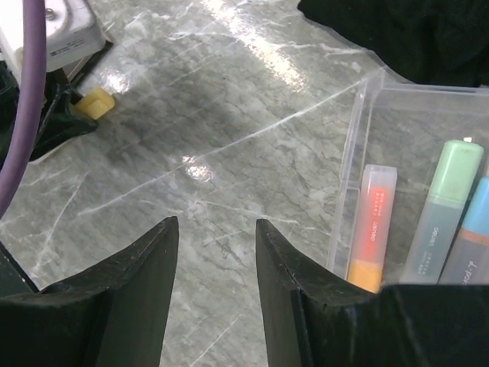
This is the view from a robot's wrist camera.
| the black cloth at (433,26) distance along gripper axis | 6 inches |
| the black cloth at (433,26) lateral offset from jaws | right by 5 inches |
